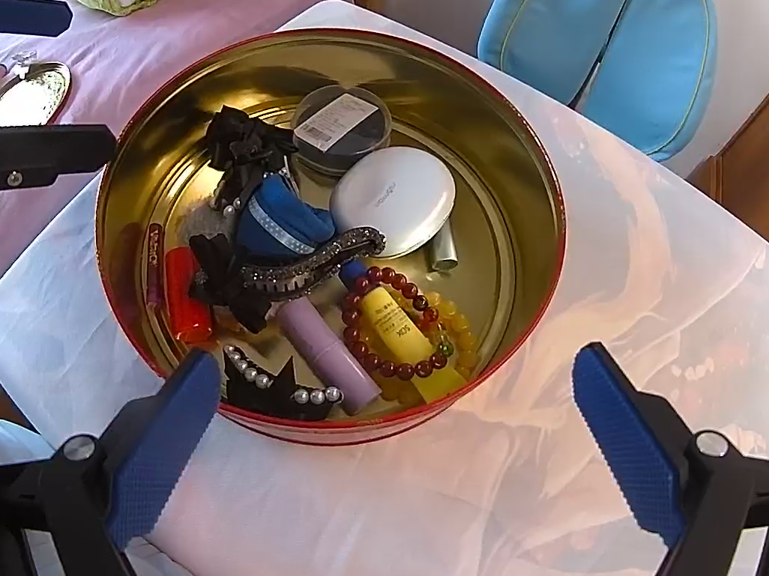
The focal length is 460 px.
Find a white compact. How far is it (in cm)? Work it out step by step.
Position in the image: (396, 201)
Edge pixels: (349, 169), (443, 227)
Size in pixels = sqrt((443 - 349)**2 + (227 - 169)**2) = 110 px
Real size ~ 7.5 cm
Depth = focal length * real size / size in pixels = 460 * 7.5 / 110 = 31.4 cm
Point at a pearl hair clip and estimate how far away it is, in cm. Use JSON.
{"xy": [276, 384], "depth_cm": 22.5}
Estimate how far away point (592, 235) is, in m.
0.354
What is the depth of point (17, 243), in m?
0.512
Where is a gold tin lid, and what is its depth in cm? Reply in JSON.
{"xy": [28, 92], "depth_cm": 63.5}
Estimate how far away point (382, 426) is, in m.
0.182
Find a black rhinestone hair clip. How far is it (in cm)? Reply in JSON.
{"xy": [313, 268], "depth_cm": 25.1}
